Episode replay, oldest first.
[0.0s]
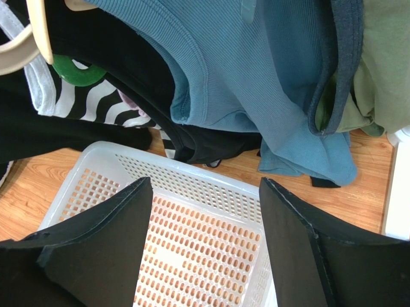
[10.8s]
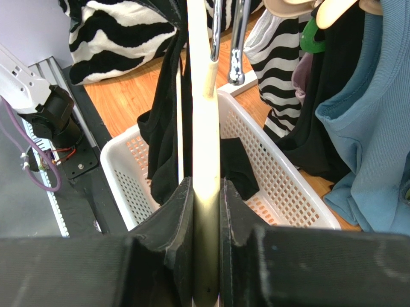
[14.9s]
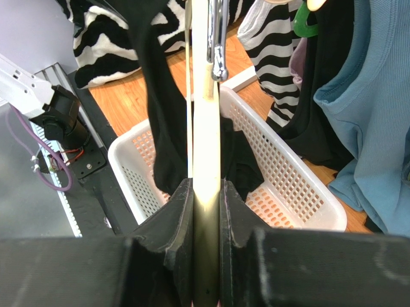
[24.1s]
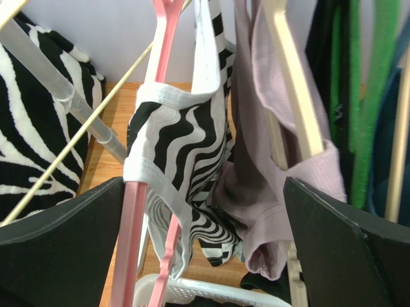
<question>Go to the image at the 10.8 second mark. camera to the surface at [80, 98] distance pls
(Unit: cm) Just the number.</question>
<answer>69.6</answer>
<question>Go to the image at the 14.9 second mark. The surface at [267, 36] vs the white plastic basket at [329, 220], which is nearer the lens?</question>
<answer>surface at [267, 36]</answer>
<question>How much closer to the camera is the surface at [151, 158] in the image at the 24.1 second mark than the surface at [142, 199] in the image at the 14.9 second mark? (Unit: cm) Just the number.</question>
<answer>31.2</answer>
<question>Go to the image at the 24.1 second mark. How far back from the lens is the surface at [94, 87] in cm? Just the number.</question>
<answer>66.8</answer>
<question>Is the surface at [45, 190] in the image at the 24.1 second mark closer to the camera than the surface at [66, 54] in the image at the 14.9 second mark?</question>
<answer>yes</answer>
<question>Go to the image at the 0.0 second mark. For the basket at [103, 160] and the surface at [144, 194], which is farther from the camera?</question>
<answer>basket at [103, 160]</answer>
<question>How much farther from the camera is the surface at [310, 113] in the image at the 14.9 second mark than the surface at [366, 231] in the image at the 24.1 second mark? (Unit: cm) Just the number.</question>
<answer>30.5</answer>
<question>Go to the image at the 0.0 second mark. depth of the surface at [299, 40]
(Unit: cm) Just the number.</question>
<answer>26.1</answer>
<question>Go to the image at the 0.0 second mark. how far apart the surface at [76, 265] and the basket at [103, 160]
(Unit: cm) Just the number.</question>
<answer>42.3</answer>
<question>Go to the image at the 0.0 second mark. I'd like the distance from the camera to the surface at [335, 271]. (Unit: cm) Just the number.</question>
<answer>6.0</answer>
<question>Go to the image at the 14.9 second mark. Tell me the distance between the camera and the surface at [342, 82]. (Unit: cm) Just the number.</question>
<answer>32.3</answer>
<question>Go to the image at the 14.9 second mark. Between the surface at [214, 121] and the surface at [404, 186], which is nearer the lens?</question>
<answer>surface at [214, 121]</answer>
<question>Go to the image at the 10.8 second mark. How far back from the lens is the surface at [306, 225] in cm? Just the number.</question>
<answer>43.9</answer>
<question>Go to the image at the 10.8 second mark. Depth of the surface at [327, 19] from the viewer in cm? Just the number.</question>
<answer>20.2</answer>
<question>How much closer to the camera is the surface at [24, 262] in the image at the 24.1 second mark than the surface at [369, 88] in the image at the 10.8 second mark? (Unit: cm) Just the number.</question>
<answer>19.2</answer>
